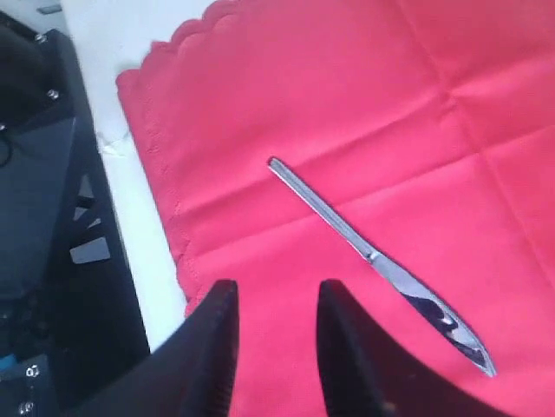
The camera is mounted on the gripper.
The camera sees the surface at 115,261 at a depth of 39.7 centimeters.
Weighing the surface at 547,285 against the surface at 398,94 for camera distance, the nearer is the surface at 547,285.
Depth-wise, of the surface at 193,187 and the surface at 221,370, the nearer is the surface at 221,370.
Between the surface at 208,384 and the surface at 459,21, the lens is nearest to the surface at 208,384.
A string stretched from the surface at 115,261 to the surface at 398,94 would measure 28.7 centimeters.
